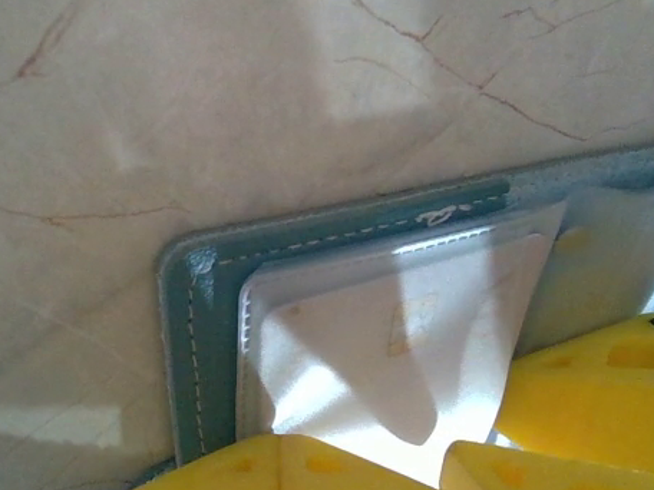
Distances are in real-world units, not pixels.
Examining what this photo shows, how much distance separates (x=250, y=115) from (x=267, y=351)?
0.114 ft

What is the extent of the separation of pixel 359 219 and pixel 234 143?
0.92 inches

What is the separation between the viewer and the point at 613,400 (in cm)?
11.3

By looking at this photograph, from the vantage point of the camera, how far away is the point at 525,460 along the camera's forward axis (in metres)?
0.097

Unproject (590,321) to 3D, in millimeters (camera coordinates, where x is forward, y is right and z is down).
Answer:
(129, 58, 17)

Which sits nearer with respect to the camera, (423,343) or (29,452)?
(29,452)

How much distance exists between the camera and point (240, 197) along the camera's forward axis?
0.238 ft

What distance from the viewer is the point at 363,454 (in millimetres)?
107

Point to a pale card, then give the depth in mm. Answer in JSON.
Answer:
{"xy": [397, 338], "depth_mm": 96}

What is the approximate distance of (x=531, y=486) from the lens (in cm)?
9.2

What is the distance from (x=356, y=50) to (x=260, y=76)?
0.044ft

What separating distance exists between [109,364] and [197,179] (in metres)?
0.029

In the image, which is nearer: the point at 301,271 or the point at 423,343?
the point at 301,271

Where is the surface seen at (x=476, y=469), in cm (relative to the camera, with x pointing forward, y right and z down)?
(9.8, 2.5, 3.8)

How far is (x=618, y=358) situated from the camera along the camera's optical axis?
4.75 inches

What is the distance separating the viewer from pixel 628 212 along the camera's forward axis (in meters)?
0.119

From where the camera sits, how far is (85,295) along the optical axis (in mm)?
68

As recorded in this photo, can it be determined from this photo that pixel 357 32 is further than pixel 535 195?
No
